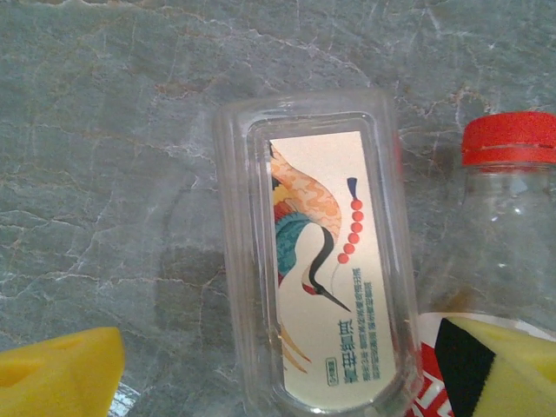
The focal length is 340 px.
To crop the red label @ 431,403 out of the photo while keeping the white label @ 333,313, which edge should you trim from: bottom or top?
Bottom.
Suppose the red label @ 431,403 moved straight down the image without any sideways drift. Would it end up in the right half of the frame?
Yes.
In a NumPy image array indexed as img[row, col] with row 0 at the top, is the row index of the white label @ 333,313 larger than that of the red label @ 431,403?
No.
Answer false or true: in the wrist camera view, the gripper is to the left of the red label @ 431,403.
True.
